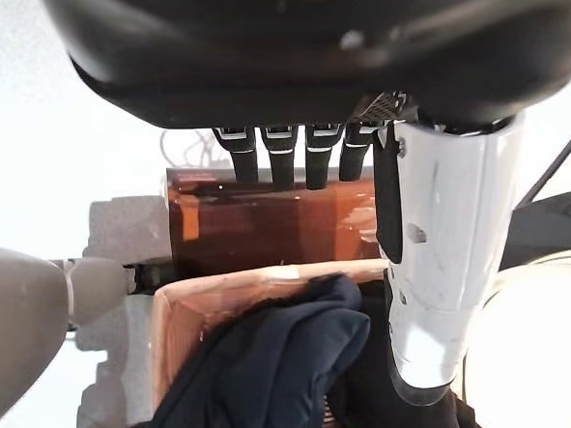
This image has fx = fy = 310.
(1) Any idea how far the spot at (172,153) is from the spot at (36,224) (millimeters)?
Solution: approx 213 millimeters
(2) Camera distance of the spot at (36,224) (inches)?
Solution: Close to 17.9 inches.
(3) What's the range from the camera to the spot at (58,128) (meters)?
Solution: The depth is 0.462 meters.
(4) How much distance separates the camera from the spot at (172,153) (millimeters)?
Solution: I'd estimate 493 millimeters.
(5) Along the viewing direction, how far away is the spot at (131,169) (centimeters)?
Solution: Roughly 47.8 centimeters.
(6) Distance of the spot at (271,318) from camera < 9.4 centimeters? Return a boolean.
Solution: False
